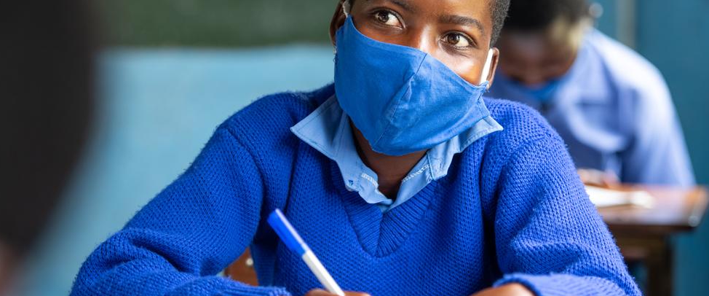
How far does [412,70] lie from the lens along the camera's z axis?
1226mm

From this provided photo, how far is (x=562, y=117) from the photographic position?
10.6 ft

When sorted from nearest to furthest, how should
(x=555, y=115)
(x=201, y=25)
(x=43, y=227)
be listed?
(x=43, y=227), (x=555, y=115), (x=201, y=25)

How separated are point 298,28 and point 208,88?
0.43m

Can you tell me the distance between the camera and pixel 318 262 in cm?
104

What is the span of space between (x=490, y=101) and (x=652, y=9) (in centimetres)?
296

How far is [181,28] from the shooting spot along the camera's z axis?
155 inches

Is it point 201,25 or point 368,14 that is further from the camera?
point 201,25

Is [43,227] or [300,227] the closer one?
[43,227]

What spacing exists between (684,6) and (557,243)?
3.18 meters

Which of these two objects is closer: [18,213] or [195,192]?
[18,213]

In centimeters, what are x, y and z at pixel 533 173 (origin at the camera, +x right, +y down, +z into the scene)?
(22, 3, 127)

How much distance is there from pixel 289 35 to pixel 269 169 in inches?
102

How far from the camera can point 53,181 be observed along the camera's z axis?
932 millimetres

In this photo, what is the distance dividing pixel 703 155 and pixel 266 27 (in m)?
1.84

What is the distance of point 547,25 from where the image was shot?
2931mm

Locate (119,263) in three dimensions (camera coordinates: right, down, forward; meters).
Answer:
(-0.27, 0.14, 1.22)

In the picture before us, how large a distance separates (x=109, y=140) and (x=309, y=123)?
2832 mm

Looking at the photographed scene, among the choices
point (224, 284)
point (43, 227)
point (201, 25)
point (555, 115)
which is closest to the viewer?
point (43, 227)

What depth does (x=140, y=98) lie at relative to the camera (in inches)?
158

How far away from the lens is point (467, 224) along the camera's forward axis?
128 centimetres

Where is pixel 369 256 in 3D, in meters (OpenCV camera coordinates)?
(0.02, 0.13, 1.30)

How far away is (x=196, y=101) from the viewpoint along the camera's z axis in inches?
159
